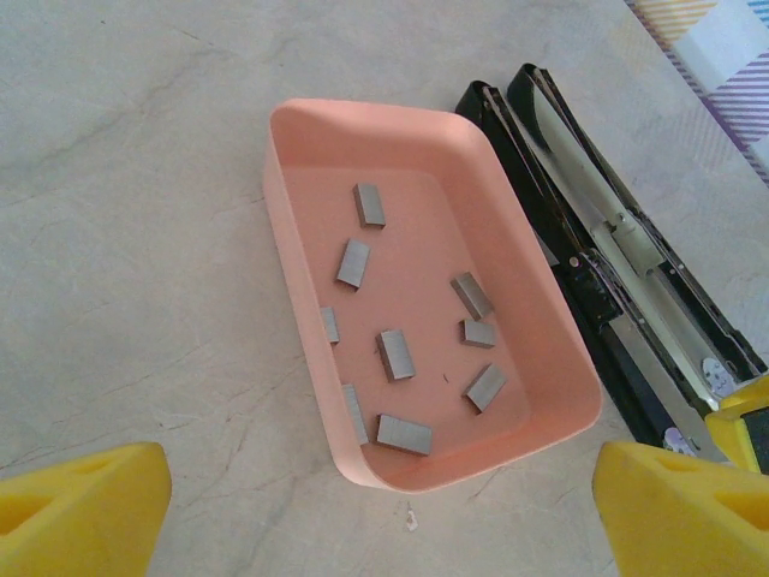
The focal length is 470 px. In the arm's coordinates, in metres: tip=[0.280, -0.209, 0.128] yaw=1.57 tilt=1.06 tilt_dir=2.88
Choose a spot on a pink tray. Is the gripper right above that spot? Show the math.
Pink tray: at (452, 209)
Where the gripper would land: (258, 519)
Offset right in the picture ≈ 0.097 m
Offset up in the picture ≈ 0.178 m
Picture right, in the arm's axes = (cos(yaw), sin(yaw)) = (cos(1.57), sin(1.57)) = (0.001, 1.000)
Picture up, in the arm's axes = (-sin(yaw), cos(yaw)) = (-1.000, 0.001)
Move = offset right × picture right + offset up × picture up = 0.097 × (0.001, 1.000) + 0.178 × (-1.000, 0.001) = (-0.178, 0.097) m
Goal = tip + move = (0.280, -0.209) + (-0.178, 0.097) = (0.102, -0.112) m
Length of the move = √((-0.178)² + 0.097²) = 0.203 m
Lined up (within 0.02 m)? 0.203 ≥ 0.02, so no
